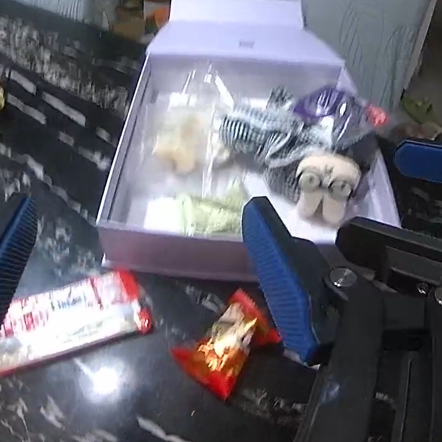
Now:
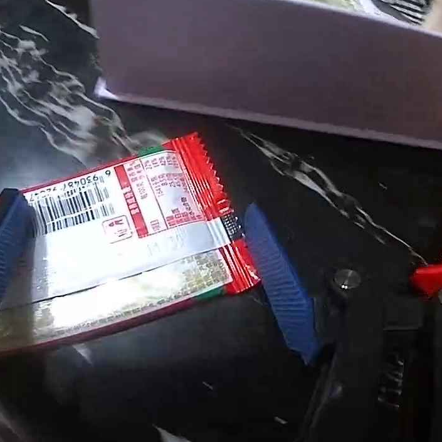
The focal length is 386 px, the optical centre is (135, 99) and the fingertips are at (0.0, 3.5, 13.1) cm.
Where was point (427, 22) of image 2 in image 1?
[299, 202]
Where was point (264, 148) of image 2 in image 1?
[186, 289]
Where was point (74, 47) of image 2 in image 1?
[88, 234]
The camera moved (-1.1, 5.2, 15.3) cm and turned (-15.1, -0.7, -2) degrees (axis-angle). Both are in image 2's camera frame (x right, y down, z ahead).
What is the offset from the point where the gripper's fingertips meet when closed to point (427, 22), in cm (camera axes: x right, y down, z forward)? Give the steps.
In image 1: (299, 202)
Lens distortion: too large to triangulate
Estimated depth ≈ 15.4 cm
Right of the camera ≈ 15.0 cm
Down from the camera ≈ -3.9 cm
From the fingertips = (right, down, depth) - fingertips = (15.0, -3.9, 15.4) - (0.0, 3.5, 13.1) = (15.0, -7.4, 2.3) cm
Is that point where the fingertips would close? no
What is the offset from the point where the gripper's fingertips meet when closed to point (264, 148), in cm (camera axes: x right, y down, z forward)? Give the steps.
In image 1: (186, 289)
Lens distortion: large, but it has little effect on this depth
Corrected for the turn = (186, 289) rotated by (15.1, 0.7, 2) degrees = (182, 177)
Shift in x = 182 - 264 = -82 px
Pixels from centre = 182 - 135 = 47 px
Depth = (focal length * move right - pixels from centre * move ahead) / shift = (386 * (-1.1) - 47 * 15.3) / (-82) = (-424.6 - 719.1) / (-82) = -1143.7 / (-82) = 13.9 cm
Right of the camera ≈ 4.8 cm
Down from the camera ≈ 1.9 cm
From the fingertips = (right, down, depth) - fingertips = (4.8, 1.9, 13.9) - (0.0, 3.5, 13.1) = (4.8, -1.6, 0.8) cm
Is that point where the fingertips would close? maybe
